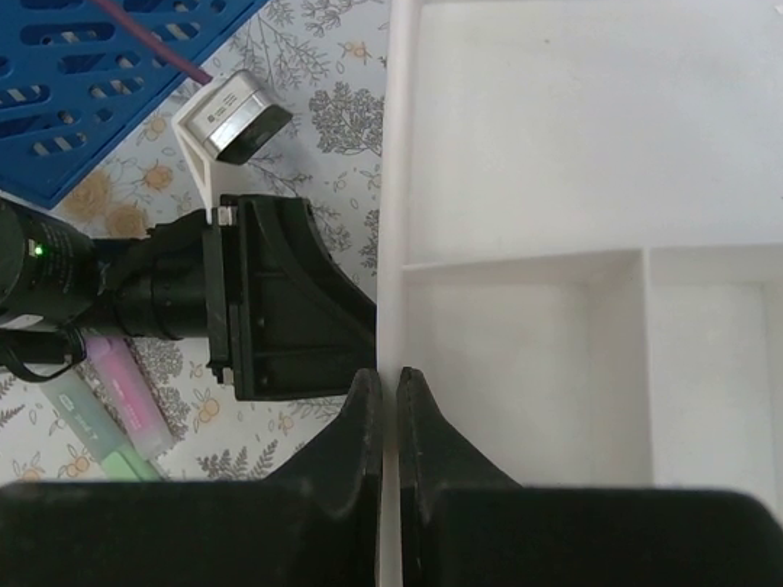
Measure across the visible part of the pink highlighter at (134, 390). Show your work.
Actual span ≈ 2.2 cm
Opposite edges: (115, 401), (147, 384)
Span in pixels = √((147 - 115)² + (401 - 384)²) = 36 px
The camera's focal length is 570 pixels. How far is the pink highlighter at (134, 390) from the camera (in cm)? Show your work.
Distance = focal length × actual span / span in pixels = 570 × 2.2 / 36 = 34.8 cm
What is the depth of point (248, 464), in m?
0.37
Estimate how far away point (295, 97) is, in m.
0.40
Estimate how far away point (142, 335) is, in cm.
31.0
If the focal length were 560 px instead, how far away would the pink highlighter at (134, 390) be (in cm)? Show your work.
Distance = focal length × actual span / span in pixels = 560 × 2.2 / 36 = 34.2 cm
